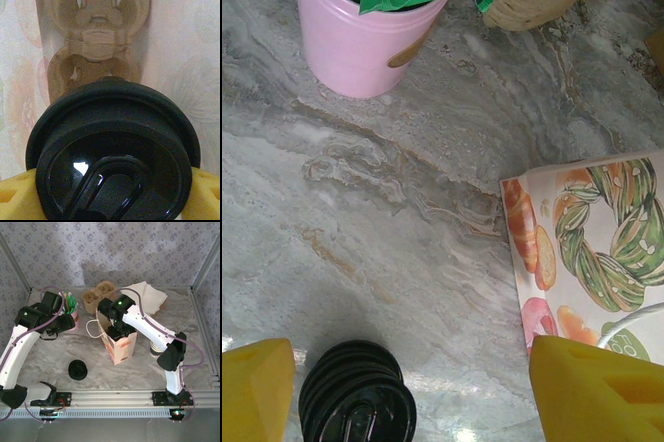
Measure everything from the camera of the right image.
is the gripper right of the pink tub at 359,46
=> yes
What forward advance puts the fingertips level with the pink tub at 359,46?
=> 20.7 cm
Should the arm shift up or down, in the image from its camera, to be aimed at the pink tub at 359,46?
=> up
